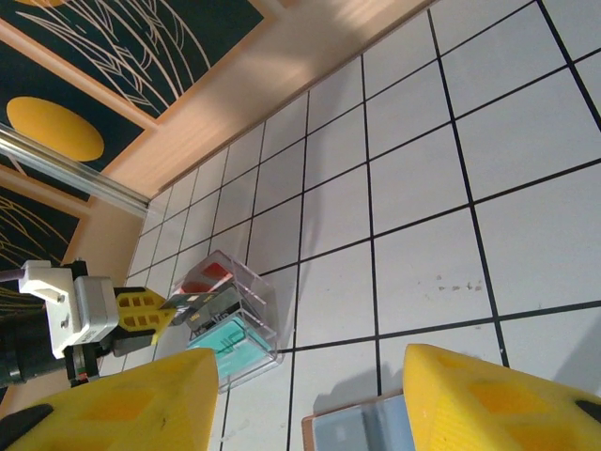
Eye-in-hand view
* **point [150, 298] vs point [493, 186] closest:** point [493, 186]
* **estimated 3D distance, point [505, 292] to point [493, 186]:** 4 inches
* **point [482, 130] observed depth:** 13 inches
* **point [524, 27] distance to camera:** 14 inches
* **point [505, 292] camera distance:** 11 inches
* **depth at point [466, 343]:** 11 inches
